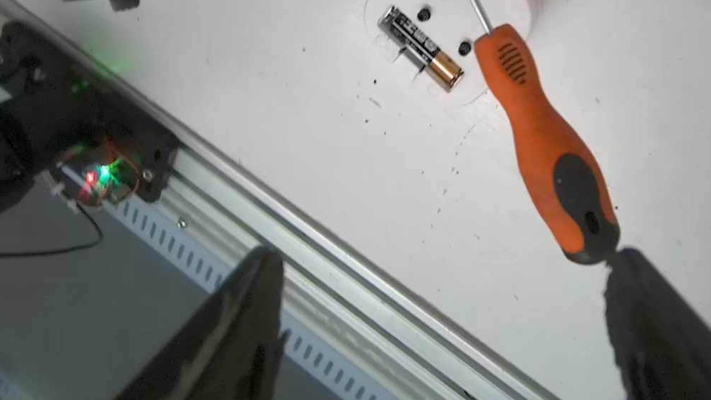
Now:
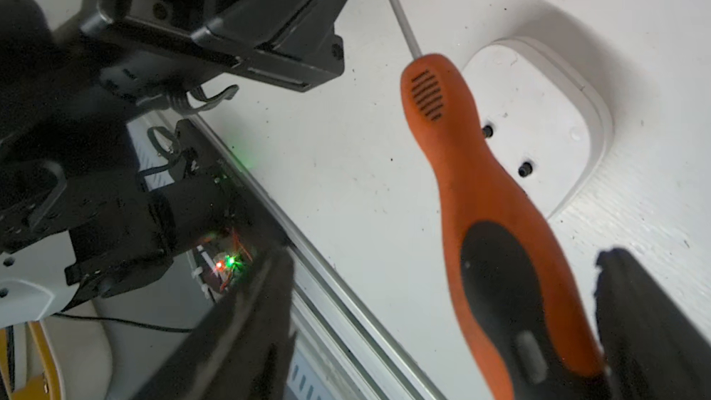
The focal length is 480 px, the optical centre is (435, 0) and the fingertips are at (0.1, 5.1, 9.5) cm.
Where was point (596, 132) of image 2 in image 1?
[532, 10]
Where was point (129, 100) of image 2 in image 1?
out of view
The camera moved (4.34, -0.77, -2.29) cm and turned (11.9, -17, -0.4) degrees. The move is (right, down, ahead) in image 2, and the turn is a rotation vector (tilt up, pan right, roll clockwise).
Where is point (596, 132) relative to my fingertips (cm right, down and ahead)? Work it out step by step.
In image 1: (532, 10)
Lens distortion: small
With the camera's turn undone = (532, 10) rotated by (-11.9, 17, 0.4) degrees = (700, 121)
Parallax in x = 700 − 596 = 104 px
Pixels from centre = 700 − 435 = 265 px
Depth = (focal length × move right − pixels from centre × move ahead) / parallax = (480 × 4.34 − 265 × (-2.29)) / 104 = (2083.2 − (-606.85)) / 104 = 2690.05 / 104 = 25.9 cm
Right of the camera ≈ 8.7 cm
Down from the camera ≈ 6.6 cm
Offset = (right, down, depth) − fingertips = (8.7, 6.6, 25.9) − (0.1, 5.1, 9.5) = (8.6, 1.5, 16.4) cm
Between the fingers? no
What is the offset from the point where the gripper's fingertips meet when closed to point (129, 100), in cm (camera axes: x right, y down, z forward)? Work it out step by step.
In image 1: out of view, so can't triangulate
Estimated depth ≈ 21.4 cm
Right of the camera ≈ -13.7 cm
Down from the camera ≈ 4.1 cm
Offset = (right, down, depth) − fingertips = (-13.7, 4.1, 21.4) − (0.1, 5.1, 9.5) = (-13.8, -1.0, 11.9) cm
Between the fingers? no
